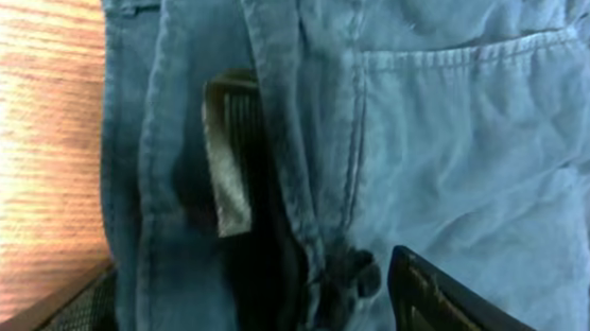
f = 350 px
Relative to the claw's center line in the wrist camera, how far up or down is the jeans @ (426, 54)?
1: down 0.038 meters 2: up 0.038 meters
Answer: 2: up 0.038 meters
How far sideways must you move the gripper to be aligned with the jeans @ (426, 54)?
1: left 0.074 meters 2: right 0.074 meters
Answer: 2: right 0.074 meters
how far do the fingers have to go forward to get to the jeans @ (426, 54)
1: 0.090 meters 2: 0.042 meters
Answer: 1: 0.090 meters
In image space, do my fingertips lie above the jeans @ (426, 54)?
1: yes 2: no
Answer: 2: no
